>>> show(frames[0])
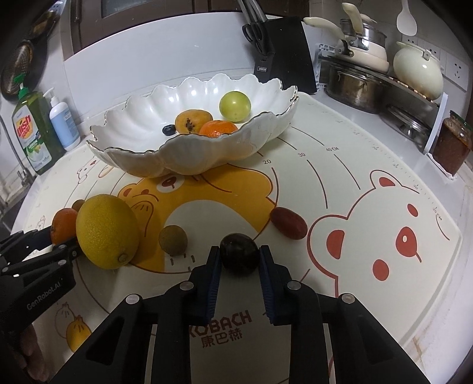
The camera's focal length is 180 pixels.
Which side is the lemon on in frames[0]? left
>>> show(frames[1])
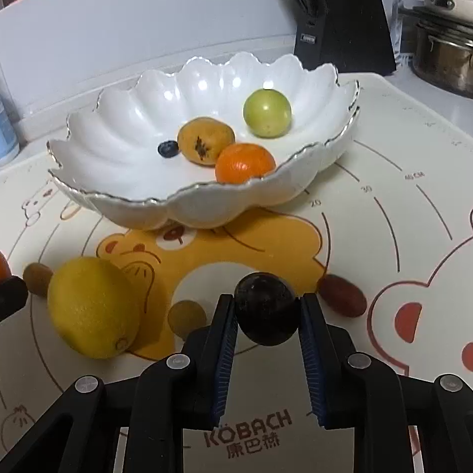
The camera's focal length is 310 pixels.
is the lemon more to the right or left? left
